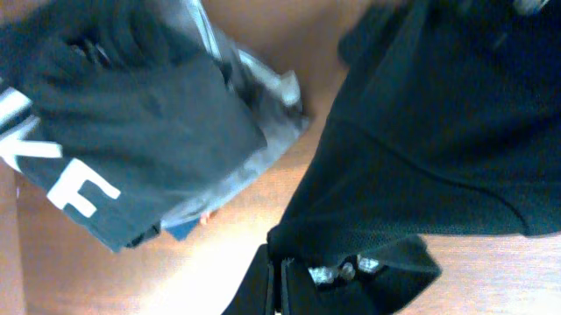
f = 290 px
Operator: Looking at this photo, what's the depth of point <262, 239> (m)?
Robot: 0.348
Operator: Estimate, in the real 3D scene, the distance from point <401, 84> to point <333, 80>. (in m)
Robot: 0.080
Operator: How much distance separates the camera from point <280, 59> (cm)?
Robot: 33.7
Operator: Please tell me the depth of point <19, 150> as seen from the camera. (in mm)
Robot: 249
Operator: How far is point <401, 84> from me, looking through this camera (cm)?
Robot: 25.8
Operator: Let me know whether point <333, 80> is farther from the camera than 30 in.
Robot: no
